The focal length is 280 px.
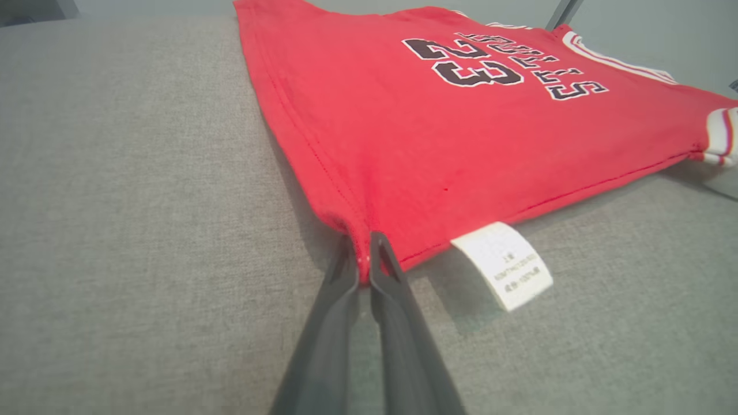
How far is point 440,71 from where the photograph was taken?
214 millimetres

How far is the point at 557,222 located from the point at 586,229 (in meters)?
0.019

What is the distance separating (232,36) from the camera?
9.22 inches

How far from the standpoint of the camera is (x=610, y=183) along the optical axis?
166 mm

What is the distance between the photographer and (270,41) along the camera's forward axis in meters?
0.211

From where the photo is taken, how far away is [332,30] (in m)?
0.232

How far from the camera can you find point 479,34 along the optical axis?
284mm

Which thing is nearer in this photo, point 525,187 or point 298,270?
point 298,270

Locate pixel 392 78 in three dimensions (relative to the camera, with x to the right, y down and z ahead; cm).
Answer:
(1.8, -8.5, 19.9)

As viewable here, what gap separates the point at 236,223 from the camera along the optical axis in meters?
0.132

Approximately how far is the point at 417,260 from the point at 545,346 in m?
0.070

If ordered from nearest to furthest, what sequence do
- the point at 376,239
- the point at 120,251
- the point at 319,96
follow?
1. the point at 376,239
2. the point at 120,251
3. the point at 319,96

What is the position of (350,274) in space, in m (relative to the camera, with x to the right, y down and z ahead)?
(-0.005, 0.021, 0.081)

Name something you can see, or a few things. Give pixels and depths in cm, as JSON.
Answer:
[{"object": "garment", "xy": [437, 144], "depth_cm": 16.2}]

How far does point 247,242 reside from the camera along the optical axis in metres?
0.127

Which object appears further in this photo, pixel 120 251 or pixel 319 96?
pixel 319 96

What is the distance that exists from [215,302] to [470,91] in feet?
0.654

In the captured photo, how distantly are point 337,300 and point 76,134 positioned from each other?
0.597 ft
